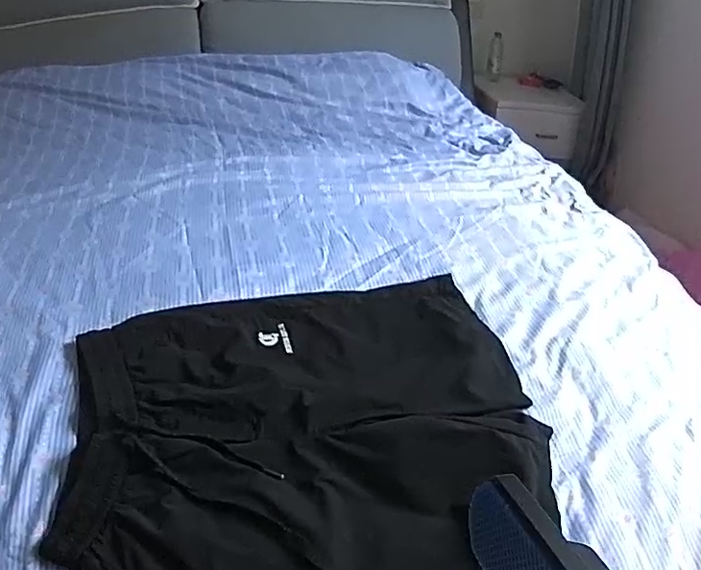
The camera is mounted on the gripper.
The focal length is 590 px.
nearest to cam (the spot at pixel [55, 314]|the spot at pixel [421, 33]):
The spot at pixel [55, 314].
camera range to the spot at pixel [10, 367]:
0.6 meters.
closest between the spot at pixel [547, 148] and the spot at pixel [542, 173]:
The spot at pixel [542, 173].
